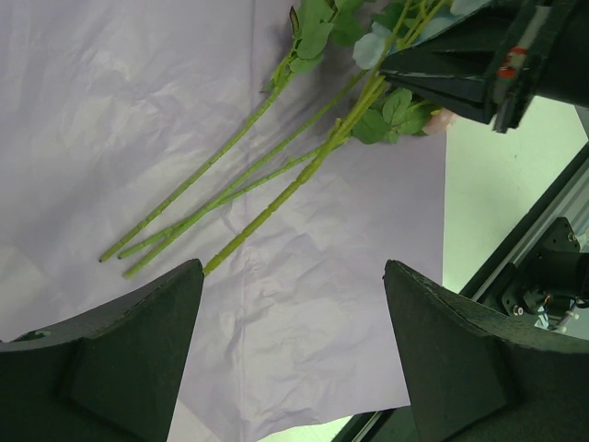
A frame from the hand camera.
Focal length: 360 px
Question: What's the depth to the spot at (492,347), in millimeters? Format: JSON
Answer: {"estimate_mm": 68}

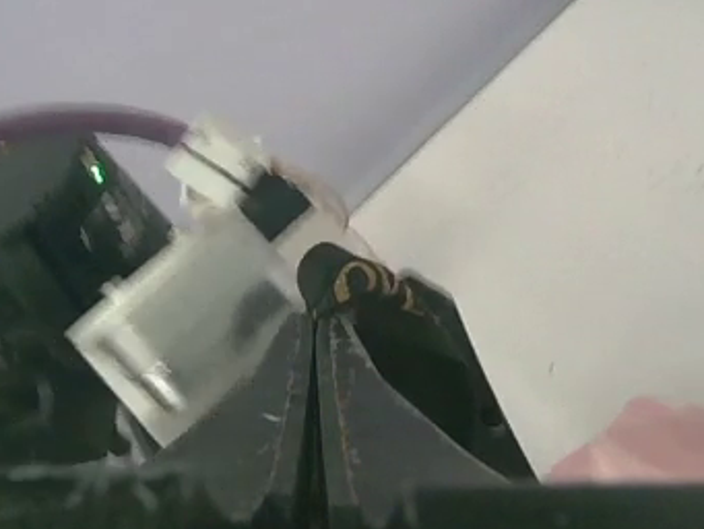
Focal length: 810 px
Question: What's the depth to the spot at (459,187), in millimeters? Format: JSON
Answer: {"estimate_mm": 772}

